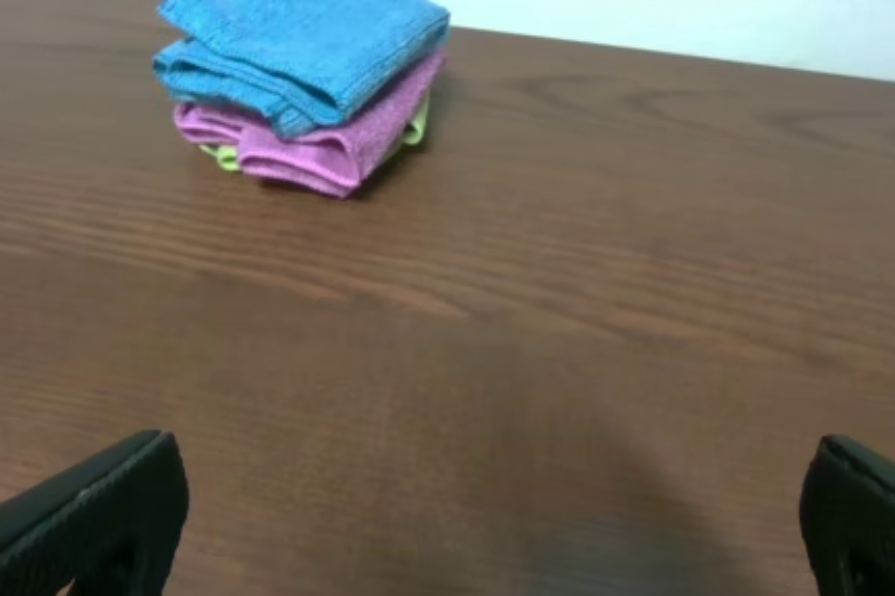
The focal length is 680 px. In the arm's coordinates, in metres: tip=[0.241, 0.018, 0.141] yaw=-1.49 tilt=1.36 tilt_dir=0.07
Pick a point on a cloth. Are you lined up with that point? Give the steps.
Cloth: at (306, 32)
Going straight down, the gripper lands: below the image
Gap right in the image ≈ -0.098 m
Gap up in the image ≈ 0.310 m
Image right, in the arm's axes = (cos(yaw), sin(yaw)) = (cos(-1.49), sin(-1.49)) = (0.081, -0.997)
Image up, in the arm's axes = (-sin(yaw), cos(yaw)) = (0.997, 0.081)
Move = gap right × image right + gap up × image up = -0.098 × (0.081, -0.997) + 0.310 × (0.997, 0.081) = (0.301, 0.123) m
Goal = tip + move = (0.241, 0.018) + (0.301, 0.123) = (0.542, 0.141) m
Distance to move = √(0.301² + 0.123²) = 0.325 m
Lined up (within 0.02 m)? 0.325 ≥ 0.02, so no
